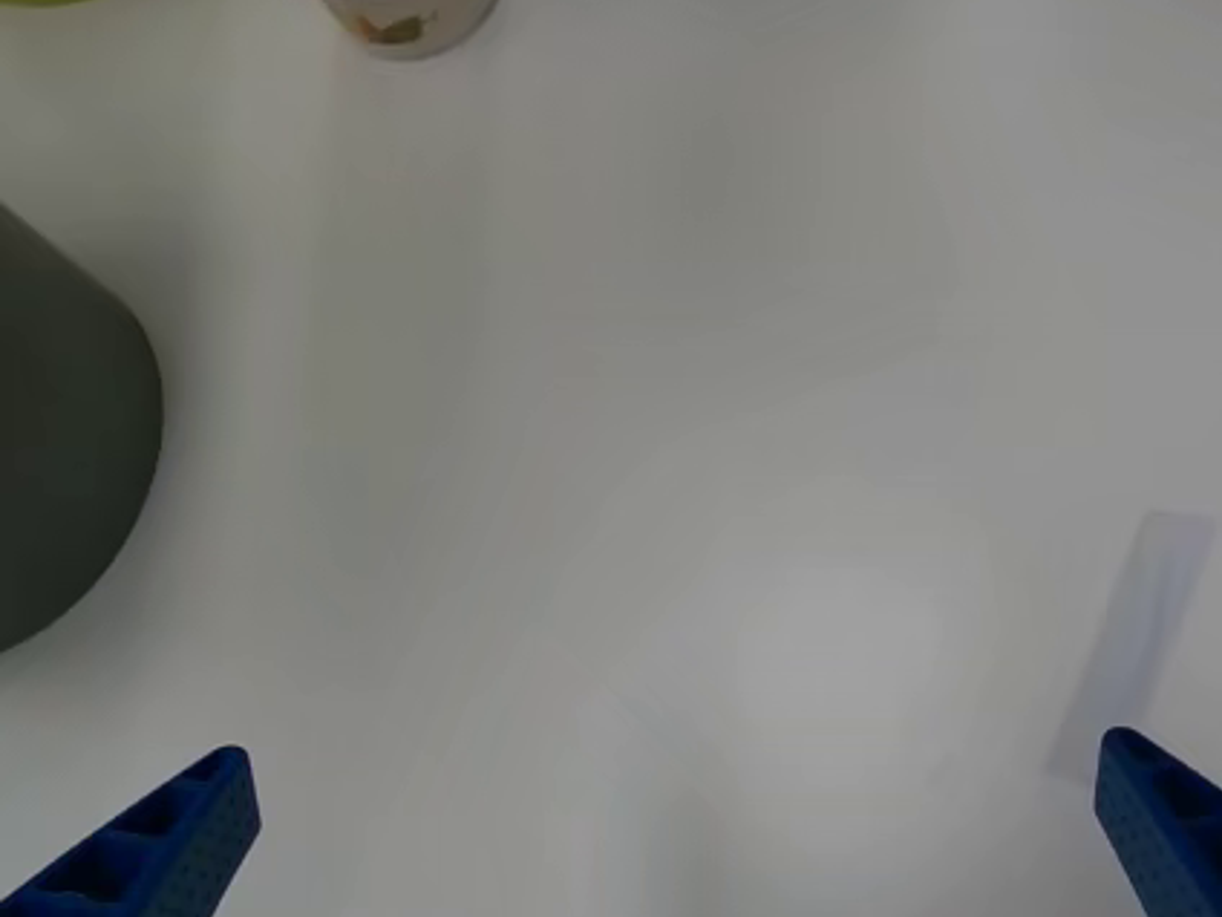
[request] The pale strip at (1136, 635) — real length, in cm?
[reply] 8.3
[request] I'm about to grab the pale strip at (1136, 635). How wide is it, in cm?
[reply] 1.8
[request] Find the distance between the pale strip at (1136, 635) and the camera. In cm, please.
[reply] 31.7
